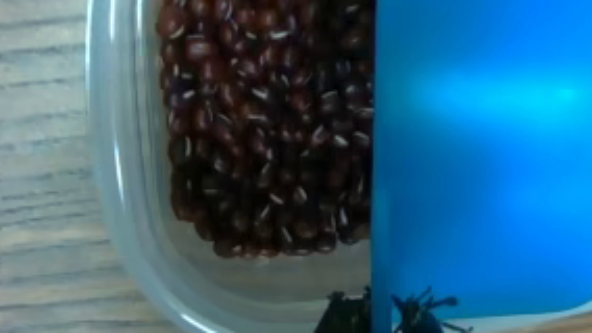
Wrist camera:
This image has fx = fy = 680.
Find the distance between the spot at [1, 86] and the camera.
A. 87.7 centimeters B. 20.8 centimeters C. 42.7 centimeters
B
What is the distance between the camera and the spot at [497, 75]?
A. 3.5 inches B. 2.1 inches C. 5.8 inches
A
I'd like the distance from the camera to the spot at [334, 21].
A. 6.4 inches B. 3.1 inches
A
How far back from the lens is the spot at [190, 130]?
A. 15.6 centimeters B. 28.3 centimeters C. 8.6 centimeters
A
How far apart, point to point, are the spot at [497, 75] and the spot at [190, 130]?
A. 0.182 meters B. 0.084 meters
B
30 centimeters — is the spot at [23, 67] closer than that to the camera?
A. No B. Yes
B
